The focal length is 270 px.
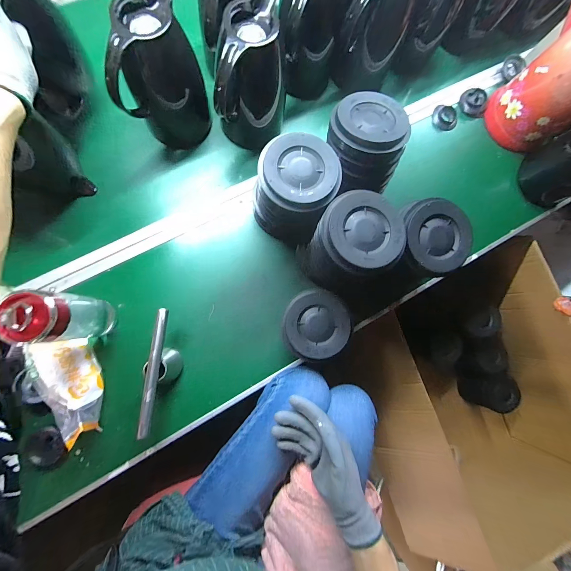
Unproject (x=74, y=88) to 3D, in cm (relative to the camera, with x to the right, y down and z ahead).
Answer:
(-35.9, -33.6, 45.9)

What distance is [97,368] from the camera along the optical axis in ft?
1.506

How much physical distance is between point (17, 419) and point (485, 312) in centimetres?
111.3

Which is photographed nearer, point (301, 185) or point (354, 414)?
point (301, 185)

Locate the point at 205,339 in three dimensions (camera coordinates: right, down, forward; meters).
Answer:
(-0.152, 0.103, 0.513)

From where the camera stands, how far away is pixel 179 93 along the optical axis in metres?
0.458

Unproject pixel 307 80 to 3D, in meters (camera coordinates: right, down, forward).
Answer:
(0.047, -0.433, 0.571)

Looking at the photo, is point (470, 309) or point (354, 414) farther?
point (470, 309)

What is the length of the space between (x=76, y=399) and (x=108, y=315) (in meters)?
0.137

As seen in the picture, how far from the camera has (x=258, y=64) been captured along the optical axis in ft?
1.379

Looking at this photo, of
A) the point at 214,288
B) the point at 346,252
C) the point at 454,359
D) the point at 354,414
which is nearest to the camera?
the point at 346,252

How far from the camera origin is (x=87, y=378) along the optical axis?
0.445 m

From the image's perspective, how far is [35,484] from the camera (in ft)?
1.406

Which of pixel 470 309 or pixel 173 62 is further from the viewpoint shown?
pixel 470 309

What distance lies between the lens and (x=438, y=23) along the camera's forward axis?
531 mm

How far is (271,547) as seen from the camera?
0.449 meters

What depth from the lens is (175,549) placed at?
1.360ft

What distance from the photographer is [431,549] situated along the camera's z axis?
0.646 meters

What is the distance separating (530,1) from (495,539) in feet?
5.479

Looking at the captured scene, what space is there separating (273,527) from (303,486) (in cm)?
11.4

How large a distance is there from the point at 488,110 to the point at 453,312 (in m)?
0.570

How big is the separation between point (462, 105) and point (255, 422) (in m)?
0.827

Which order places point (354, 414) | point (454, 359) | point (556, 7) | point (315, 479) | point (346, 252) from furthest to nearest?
point (454, 359)
point (556, 7)
point (354, 414)
point (315, 479)
point (346, 252)
